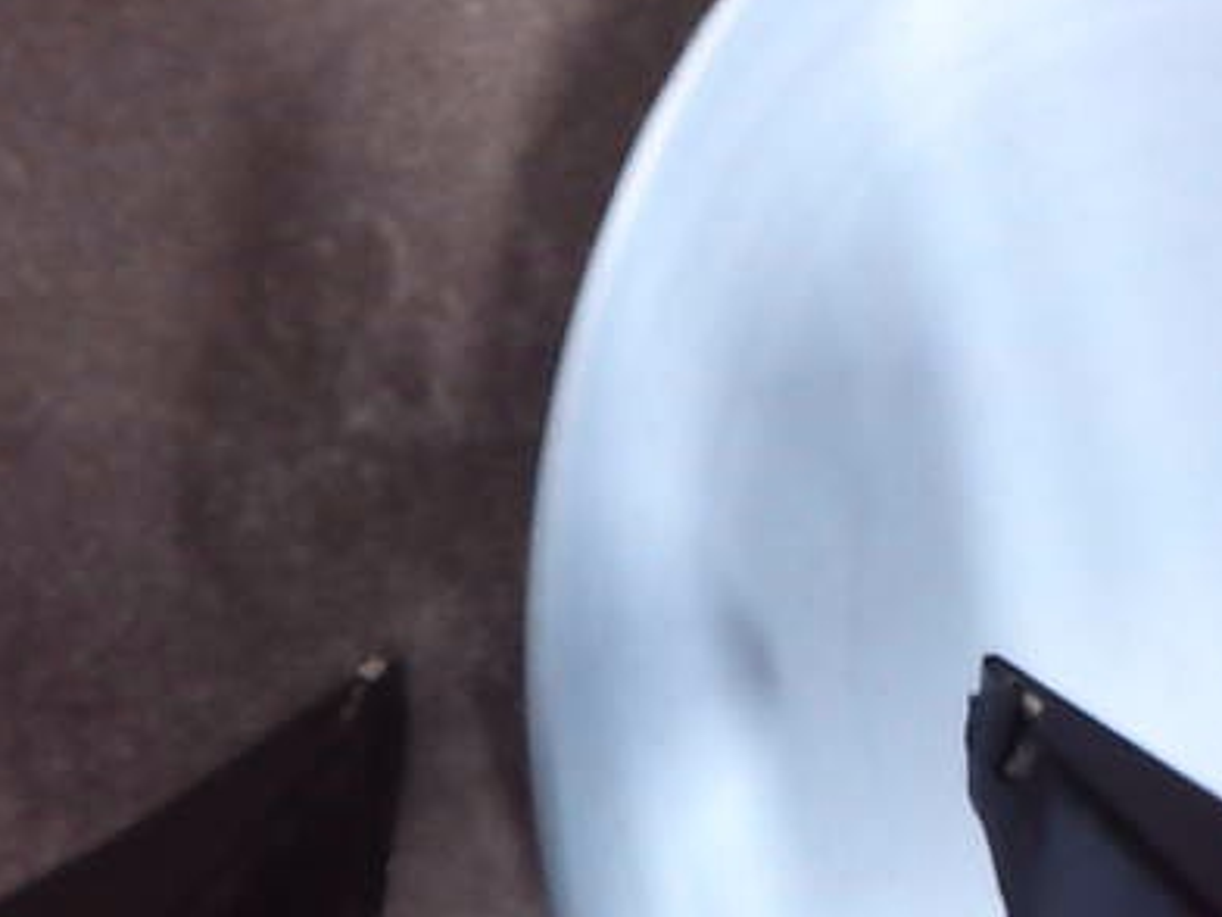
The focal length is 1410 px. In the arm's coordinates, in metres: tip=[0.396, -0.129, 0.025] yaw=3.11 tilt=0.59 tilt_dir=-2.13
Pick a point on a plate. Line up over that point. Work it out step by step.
Plate: at (1167, 294)
Going straight down, the gripper lands at: (659, 705)
Offset right in the picture ≈ 0.064 m
Offset up in the picture ≈ 0.046 m
Picture right, in the arm's axes = (cos(yaw), sin(yaw)) = (cos(3.11), sin(3.11)) = (-1.000, 0.032)
Picture up, in the arm's axes = (-sin(yaw), cos(yaw)) = (-0.032, -1.000)
Move = offset right × picture right + offset up × picture up = 0.064 × (-1.000, 0.032) + 0.046 × (-0.032, -1.000) = (-0.065, -0.044) m
New position = tip + move = (0.396, -0.129) + (-0.065, -0.044) = (0.331, -0.173) m
Length of the move = √((-0.065)² + (-0.044)²) = 0.078 m
Already lined up (within 0.02 m)? 0.078 ≥ 0.02, so no
